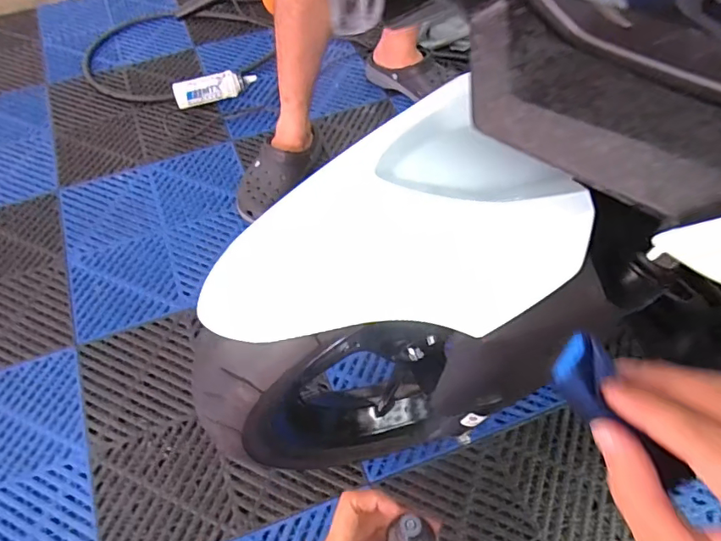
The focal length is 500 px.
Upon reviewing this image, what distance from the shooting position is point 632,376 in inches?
10.10

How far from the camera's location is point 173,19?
1310mm

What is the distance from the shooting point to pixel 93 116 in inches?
44.25

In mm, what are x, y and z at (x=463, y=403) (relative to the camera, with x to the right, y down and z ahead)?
(88, 116, 446)

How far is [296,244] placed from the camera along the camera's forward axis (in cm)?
39.2

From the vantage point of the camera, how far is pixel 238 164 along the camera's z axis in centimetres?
107.2

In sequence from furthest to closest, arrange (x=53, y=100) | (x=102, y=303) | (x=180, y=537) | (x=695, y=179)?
(x=53, y=100)
(x=102, y=303)
(x=180, y=537)
(x=695, y=179)

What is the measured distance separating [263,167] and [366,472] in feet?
1.961

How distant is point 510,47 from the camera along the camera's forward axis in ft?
0.749

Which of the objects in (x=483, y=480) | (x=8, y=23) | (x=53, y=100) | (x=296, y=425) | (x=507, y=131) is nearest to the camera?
(x=507, y=131)

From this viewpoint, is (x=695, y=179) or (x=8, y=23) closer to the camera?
(x=695, y=179)

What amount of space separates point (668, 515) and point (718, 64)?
0.623 feet

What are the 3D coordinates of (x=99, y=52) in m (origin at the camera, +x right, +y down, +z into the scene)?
(-0.672, -0.562, 1.228)

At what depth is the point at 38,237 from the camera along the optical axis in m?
0.947

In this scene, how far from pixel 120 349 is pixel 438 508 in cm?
57.5

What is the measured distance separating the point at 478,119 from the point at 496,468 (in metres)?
0.661

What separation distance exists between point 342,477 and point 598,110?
0.667 metres

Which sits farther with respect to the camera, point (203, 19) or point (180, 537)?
point (203, 19)

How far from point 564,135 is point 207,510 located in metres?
0.715

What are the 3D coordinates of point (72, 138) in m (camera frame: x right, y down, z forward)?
(-0.657, -0.300, 1.081)

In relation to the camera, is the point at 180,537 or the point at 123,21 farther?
the point at 123,21

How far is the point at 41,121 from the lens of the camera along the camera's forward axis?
110.0 centimetres

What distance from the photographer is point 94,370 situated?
0.812 meters
